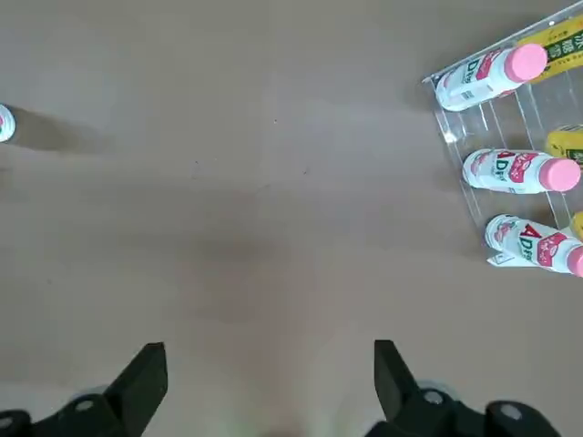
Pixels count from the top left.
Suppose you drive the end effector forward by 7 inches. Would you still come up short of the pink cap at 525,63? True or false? true
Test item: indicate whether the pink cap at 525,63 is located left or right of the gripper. Right for the pink cap at 525,63.
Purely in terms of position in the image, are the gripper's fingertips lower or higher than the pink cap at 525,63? The gripper's fingertips are lower in the image.
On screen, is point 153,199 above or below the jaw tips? Point 153,199 appears above the jaw tips in the image.
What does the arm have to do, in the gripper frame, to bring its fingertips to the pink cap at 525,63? Move 10.7 inches right, 8.0 inches up and 10.6 inches forward.
